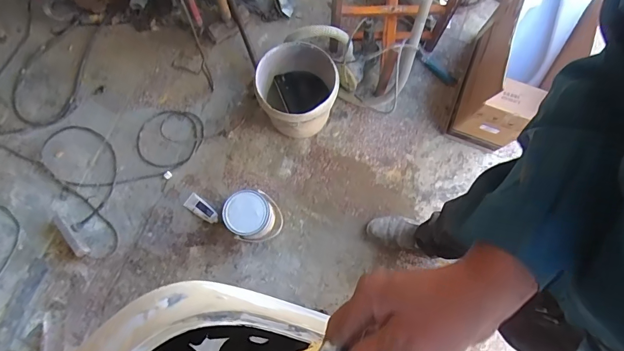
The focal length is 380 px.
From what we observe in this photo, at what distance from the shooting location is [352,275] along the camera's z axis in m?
1.266

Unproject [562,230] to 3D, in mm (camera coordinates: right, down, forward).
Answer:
(190, 42, 291)

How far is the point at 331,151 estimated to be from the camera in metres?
1.404

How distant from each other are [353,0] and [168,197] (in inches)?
42.11

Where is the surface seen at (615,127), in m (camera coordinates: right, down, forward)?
(0.232, -0.037, 0.295)

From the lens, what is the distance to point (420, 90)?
57.40 inches

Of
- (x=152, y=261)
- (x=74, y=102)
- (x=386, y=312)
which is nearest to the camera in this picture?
(x=386, y=312)

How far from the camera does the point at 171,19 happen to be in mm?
1578

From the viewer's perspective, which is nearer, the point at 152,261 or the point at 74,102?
the point at 152,261

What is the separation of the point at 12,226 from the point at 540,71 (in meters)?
1.834

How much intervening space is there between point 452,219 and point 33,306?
1.386 m

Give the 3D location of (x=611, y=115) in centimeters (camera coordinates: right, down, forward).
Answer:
(23.3, -4.7, 29.9)

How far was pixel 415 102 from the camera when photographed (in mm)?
1465

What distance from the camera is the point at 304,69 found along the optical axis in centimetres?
134.9

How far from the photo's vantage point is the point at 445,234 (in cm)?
101.1

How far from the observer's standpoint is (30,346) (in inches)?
50.10

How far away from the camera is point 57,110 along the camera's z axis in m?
1.506

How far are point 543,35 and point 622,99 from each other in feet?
3.329

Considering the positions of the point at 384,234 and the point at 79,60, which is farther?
the point at 79,60

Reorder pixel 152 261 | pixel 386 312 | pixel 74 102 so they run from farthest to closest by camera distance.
pixel 74 102 > pixel 152 261 > pixel 386 312

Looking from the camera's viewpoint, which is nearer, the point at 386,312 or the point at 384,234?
the point at 386,312

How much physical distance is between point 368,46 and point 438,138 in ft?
1.371

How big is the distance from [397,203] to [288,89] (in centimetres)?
55.2
